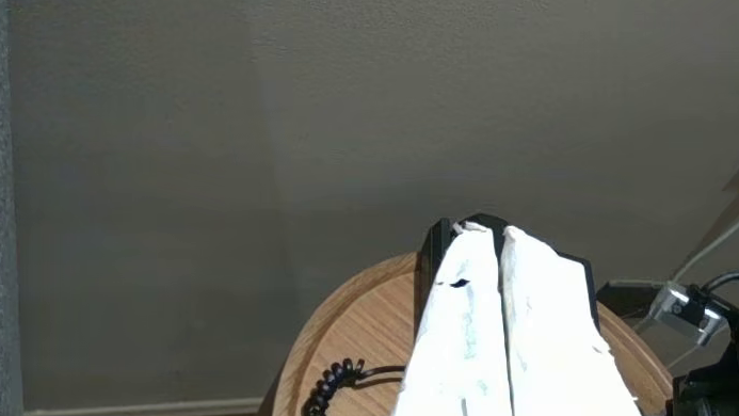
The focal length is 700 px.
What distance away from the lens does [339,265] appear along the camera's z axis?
29.50 inches

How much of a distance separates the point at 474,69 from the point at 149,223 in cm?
30.8

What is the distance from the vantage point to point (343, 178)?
64.0 centimetres

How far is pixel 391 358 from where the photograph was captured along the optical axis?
54.2 centimetres

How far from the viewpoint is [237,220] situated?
649mm

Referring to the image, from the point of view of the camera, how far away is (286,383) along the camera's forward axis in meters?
0.497

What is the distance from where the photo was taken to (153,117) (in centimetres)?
53.4

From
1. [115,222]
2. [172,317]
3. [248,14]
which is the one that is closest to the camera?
[248,14]

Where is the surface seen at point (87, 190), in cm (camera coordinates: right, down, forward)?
(-22.1, -1.3, 57.8)

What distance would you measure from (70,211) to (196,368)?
1.111ft

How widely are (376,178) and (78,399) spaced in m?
0.491

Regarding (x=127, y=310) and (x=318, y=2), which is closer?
(x=318, y=2)

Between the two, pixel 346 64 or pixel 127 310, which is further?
pixel 127 310

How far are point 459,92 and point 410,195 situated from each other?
13.2 cm

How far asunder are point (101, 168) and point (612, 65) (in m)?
0.427

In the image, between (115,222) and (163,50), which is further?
(115,222)

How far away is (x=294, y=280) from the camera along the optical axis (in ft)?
2.482

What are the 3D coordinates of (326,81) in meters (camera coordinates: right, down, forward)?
(-0.030, -0.095, 0.541)

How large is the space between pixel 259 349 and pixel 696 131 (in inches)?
22.16

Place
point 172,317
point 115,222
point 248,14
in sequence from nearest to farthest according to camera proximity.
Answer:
point 248,14 < point 115,222 < point 172,317

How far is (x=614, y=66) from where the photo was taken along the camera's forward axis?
60.0cm

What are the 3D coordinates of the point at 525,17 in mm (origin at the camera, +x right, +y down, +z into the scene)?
(120, -144, 536)

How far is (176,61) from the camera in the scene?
1.633 ft
